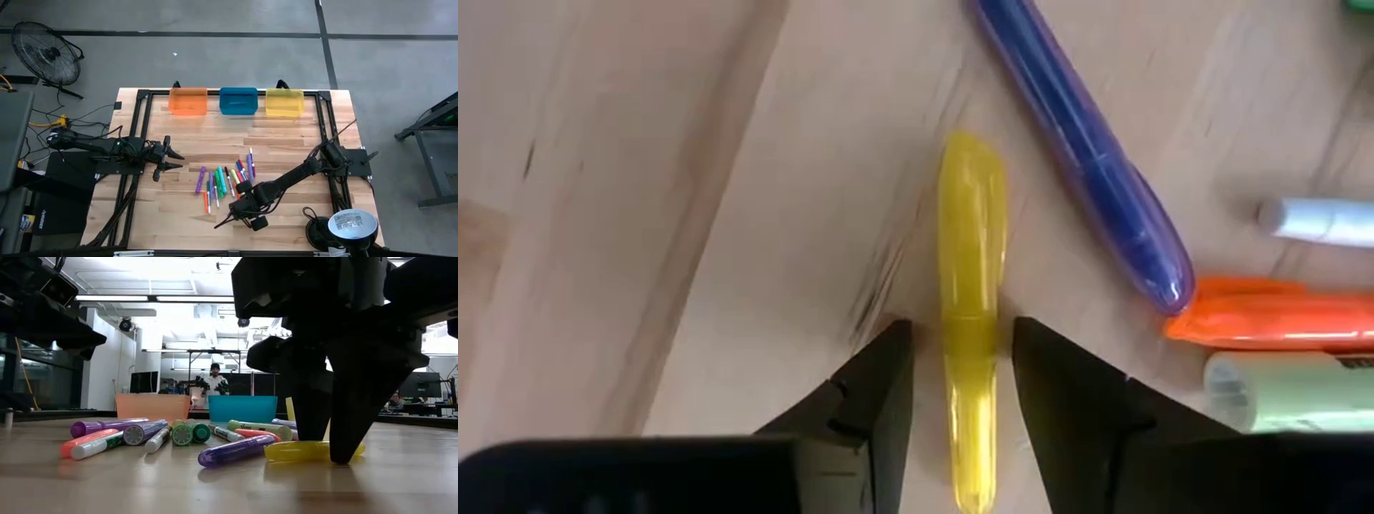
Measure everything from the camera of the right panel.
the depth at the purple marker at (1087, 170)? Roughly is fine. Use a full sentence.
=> The purple marker at (1087, 170) has a depth from the camera of 9 centimeters.
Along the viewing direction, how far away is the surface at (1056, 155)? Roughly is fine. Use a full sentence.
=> From the lens, the surface at (1056, 155) is about 10 centimeters away.
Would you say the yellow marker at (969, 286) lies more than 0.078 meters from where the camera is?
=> Yes
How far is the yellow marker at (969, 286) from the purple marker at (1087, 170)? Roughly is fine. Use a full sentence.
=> Taking depth into account, the yellow marker at (969, 286) and the purple marker at (1087, 170) are 3 centimeters apart.
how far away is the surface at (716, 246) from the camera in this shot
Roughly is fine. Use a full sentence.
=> The range from the camera to the surface at (716, 246) is 10 centimeters.
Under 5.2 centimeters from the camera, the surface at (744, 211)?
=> No
